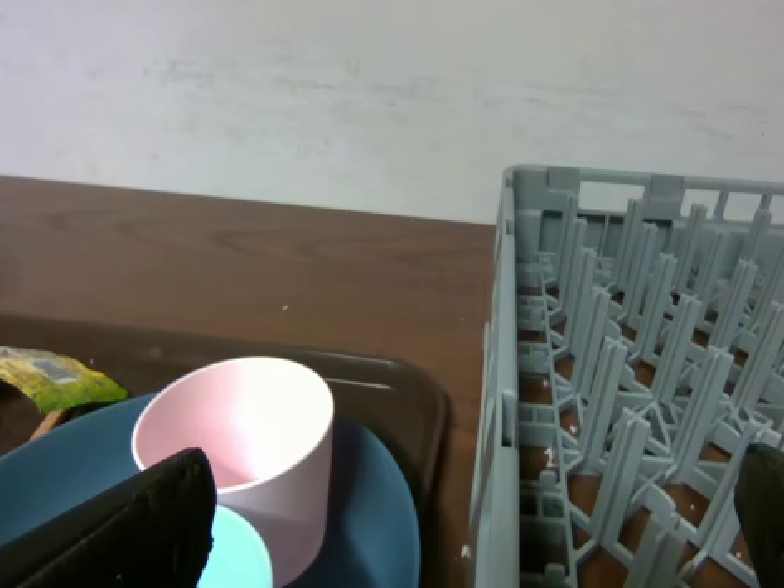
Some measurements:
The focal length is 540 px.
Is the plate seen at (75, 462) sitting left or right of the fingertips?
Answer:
left
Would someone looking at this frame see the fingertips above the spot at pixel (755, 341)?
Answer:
no
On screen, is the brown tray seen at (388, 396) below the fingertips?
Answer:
no
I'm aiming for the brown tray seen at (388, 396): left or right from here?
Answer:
left
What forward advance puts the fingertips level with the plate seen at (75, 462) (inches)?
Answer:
about 4.8 in
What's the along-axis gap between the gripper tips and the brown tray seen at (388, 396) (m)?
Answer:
about 0.225 m
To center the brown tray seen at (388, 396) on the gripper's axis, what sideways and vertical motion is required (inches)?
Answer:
2.0 in left, then 5.4 in down
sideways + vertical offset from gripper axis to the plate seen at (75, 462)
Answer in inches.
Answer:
7.2 in left, then 4.1 in down
